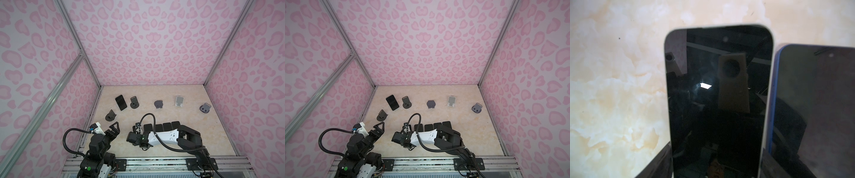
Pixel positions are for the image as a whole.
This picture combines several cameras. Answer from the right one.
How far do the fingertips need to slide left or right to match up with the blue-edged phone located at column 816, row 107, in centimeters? 9.6 centimeters right
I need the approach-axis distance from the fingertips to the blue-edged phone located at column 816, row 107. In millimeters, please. Roughly 10 millimeters
